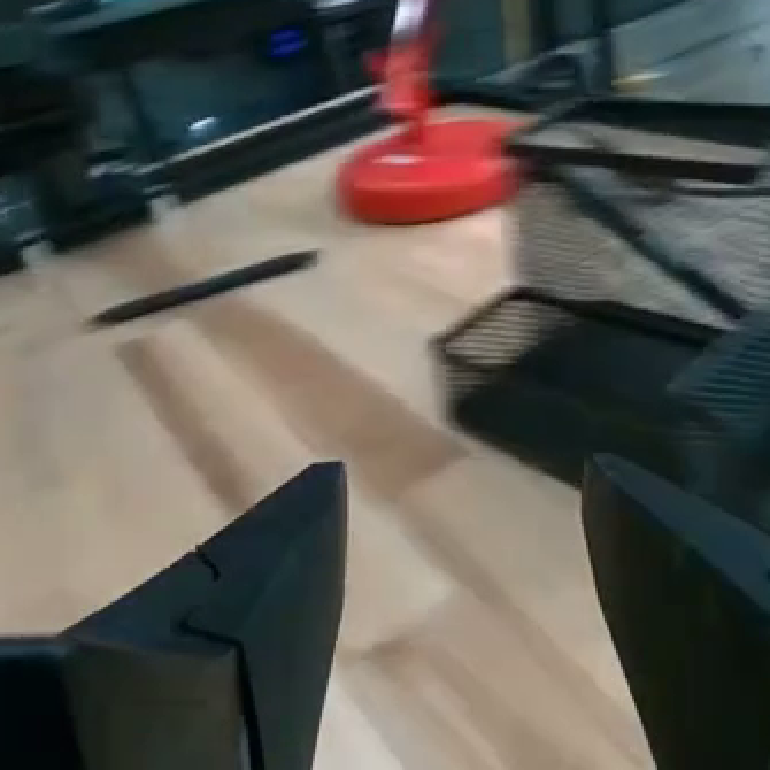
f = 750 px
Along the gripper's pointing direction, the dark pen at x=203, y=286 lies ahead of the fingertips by 14.0 in.
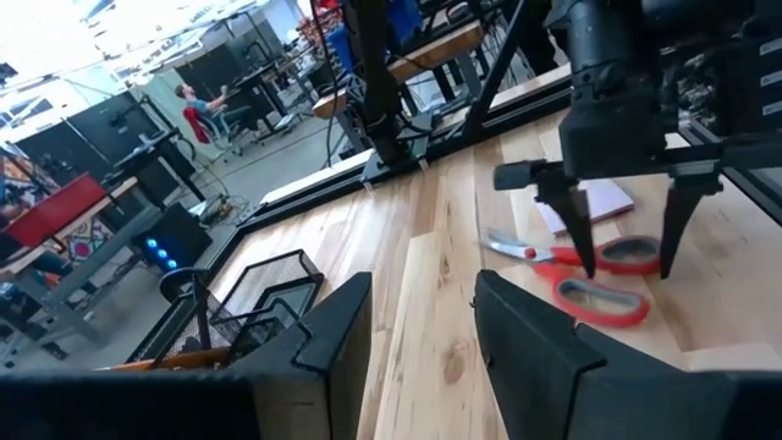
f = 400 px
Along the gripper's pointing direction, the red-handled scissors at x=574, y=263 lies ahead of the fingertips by 8.8 in.
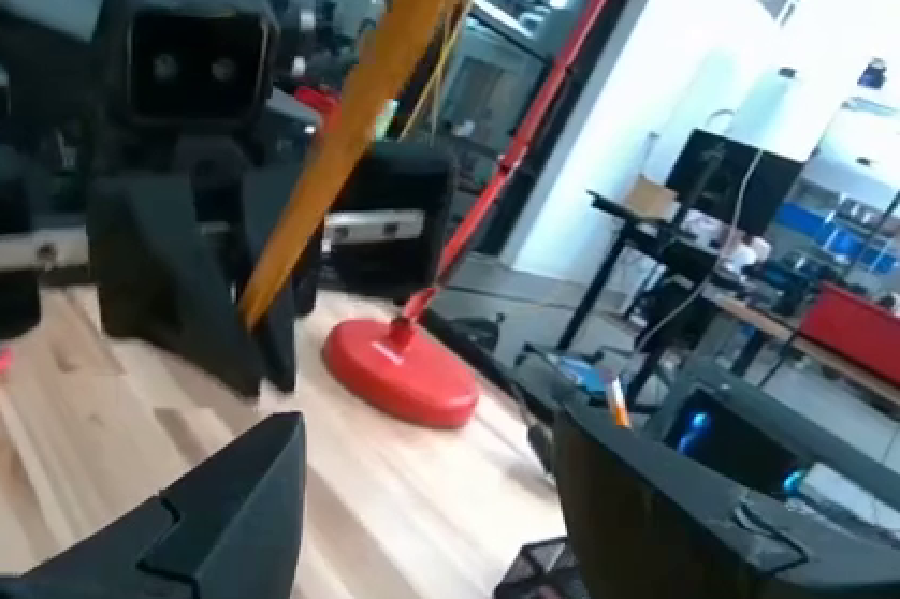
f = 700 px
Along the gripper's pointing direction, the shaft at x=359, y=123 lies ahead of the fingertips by 0.7 in.
